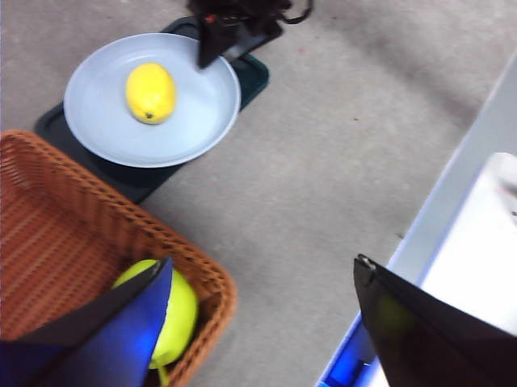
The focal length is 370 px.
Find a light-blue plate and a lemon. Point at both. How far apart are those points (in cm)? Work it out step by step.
Light-blue plate: at (101, 121), depth ≈ 43.8 cm
Lemon: at (149, 85), depth ≈ 40.8 cm
Offset across the image ≈ 7.5 cm
Depth offset = 43.8 − 40.8 = 3.0 cm
Distance = √(offset across the image² + depth offset²) = √(7.5² + 3.0²) = 8.1 cm
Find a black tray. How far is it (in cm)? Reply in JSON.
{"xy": [135, 183], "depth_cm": 41.3}
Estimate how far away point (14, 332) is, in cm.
33.7
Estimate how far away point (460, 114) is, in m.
0.50
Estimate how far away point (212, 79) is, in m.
0.47
